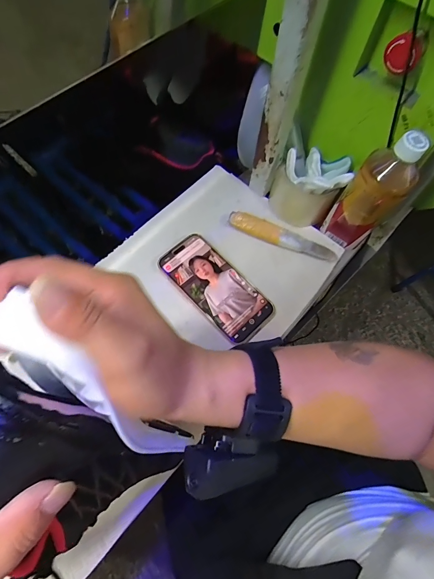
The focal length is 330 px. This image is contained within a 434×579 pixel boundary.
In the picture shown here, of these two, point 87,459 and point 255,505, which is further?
point 255,505

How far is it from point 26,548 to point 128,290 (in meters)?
0.134

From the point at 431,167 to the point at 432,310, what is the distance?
4.983ft

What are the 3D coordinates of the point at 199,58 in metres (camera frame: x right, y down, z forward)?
(-0.030, -0.391, 0.553)

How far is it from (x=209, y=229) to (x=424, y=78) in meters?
0.315

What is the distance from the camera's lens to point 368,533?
325 millimetres

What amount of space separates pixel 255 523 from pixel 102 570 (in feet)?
2.630

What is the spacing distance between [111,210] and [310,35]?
0.418 m

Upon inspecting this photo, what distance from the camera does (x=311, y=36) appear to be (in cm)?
32.1

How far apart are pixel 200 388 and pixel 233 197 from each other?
1.285 feet

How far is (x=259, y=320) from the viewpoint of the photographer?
43.7 cm

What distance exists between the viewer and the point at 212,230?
0.509 metres

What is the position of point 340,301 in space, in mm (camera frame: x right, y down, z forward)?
(572, 57, 1514)

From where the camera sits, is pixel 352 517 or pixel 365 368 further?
pixel 352 517

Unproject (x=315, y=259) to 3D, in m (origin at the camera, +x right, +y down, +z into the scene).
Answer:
(0.147, -0.045, 0.489)

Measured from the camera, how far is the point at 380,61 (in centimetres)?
38.0

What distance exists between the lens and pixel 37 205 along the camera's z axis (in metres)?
0.598

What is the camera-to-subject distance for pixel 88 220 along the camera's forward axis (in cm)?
59.8

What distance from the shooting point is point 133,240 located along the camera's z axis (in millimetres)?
490

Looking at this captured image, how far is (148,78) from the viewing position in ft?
1.907

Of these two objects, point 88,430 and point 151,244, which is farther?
point 151,244

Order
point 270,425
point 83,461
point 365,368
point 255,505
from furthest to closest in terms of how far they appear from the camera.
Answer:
point 255,505 > point 365,368 > point 270,425 > point 83,461

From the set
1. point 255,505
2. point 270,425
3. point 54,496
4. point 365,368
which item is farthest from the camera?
point 255,505
